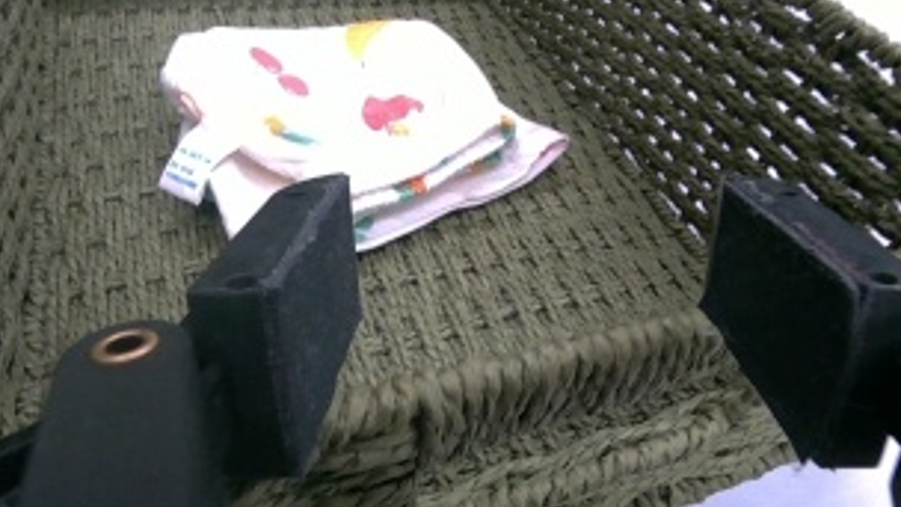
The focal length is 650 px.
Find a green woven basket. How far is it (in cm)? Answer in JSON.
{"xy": [546, 413], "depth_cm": 10.2}
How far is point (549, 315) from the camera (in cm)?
24.6
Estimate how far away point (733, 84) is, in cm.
24.7
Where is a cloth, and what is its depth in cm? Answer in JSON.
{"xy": [363, 102], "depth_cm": 29.9}
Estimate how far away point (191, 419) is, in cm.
6.1
